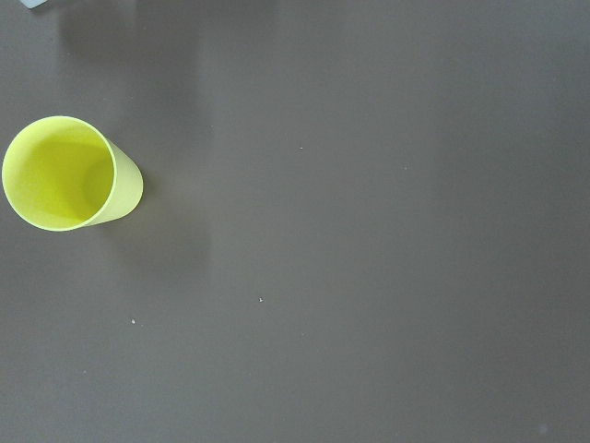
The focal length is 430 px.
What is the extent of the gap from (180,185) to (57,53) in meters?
0.153

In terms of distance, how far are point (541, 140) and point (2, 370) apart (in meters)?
0.493

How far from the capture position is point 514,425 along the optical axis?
0.360 metres

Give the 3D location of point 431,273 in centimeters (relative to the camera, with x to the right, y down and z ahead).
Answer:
(11.5, 4.2, 36.1)

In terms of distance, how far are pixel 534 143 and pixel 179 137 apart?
0.300 metres

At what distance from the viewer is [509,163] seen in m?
0.363

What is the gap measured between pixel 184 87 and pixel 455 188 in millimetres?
244

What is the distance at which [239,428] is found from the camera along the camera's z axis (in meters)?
0.357

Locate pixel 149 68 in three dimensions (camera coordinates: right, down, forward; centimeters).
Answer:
(-12.3, -13.1, 36.1)

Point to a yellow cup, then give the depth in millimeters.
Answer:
[64, 175], 332 millimeters

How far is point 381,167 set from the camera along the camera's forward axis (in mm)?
362

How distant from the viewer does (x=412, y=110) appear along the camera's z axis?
0.363 m

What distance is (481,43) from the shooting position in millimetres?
365

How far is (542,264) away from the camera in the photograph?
0.362 meters

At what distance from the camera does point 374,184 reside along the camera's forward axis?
36.2 centimetres
